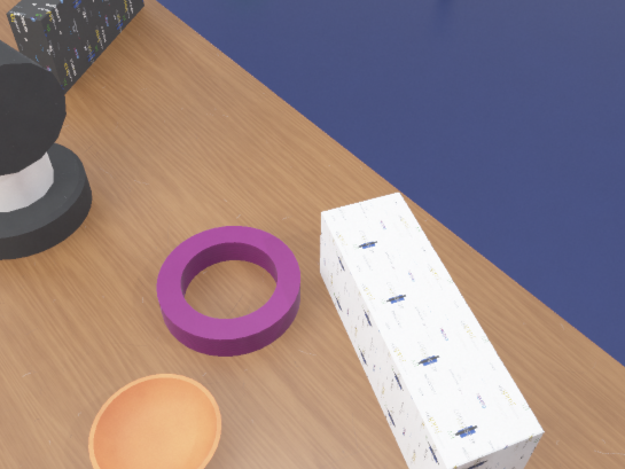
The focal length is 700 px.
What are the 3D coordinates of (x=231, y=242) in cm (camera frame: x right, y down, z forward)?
(-6.7, 0.6, 58.7)

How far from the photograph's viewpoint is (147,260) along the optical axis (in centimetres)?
60.4

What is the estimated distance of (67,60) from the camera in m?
0.74

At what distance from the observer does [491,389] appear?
43.9 cm

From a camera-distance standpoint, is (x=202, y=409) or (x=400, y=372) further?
(x=202, y=409)

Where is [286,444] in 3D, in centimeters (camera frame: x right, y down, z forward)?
(-1.8, 14.7, 49.8)

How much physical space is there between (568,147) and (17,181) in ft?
5.84

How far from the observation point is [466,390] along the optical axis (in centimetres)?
43.8

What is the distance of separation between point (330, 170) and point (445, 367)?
0.28 meters

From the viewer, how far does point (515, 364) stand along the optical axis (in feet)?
1.77

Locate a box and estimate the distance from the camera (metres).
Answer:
(424, 354), 0.455 metres

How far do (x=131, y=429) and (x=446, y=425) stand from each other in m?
0.22

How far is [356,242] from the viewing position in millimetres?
518

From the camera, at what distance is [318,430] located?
504 mm

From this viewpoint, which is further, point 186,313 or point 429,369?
point 186,313

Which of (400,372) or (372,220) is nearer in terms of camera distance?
(400,372)

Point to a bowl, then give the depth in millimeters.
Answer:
(155, 435), 499 millimeters

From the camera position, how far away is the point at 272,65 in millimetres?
2276

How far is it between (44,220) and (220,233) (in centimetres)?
14.2
